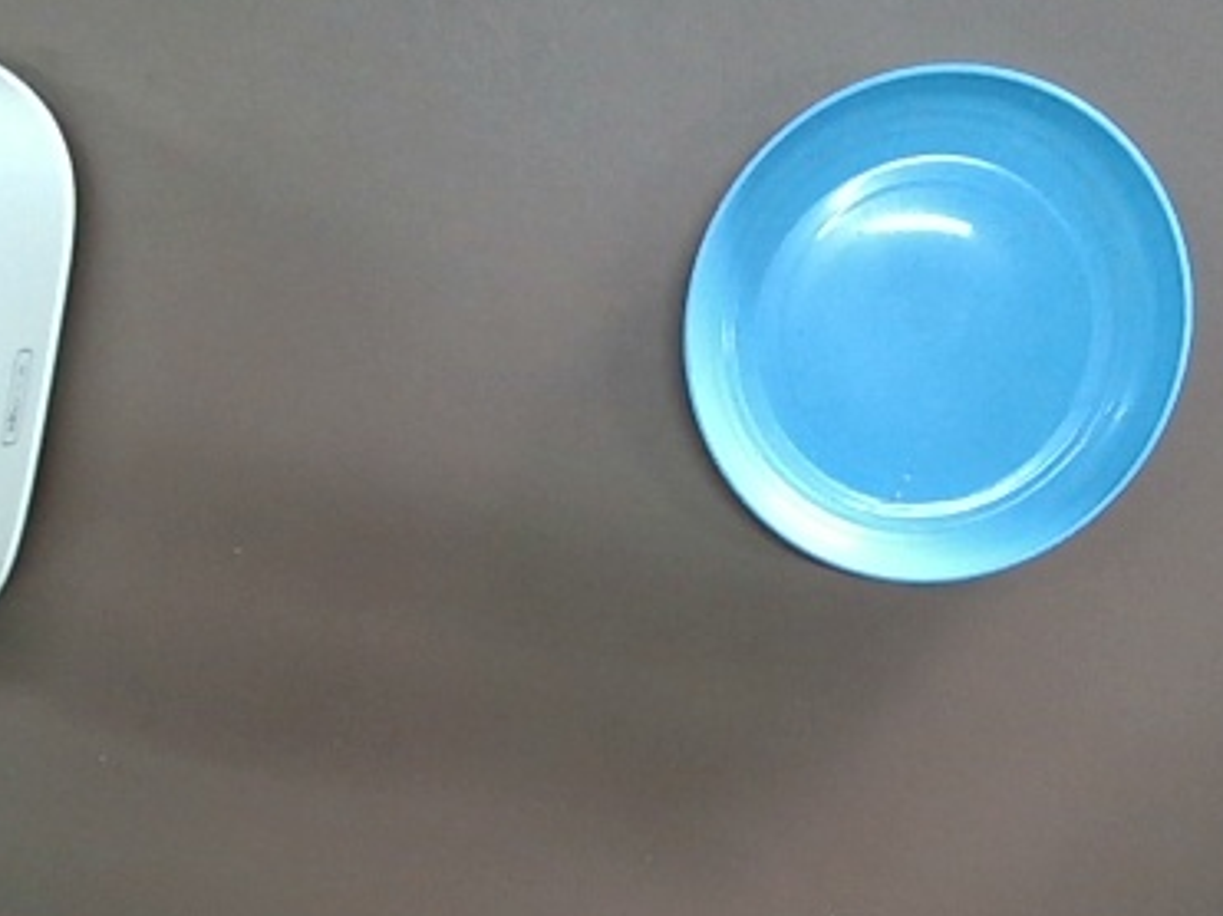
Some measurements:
Does the blue plate at column 941, row 294 stay within the width that fits between gripper fingers opened to 4.4 inches? Return a boolean.
False
Horizontal centring check: should the blue plate at column 941, row 294 move left or right, with the camera held still?
left
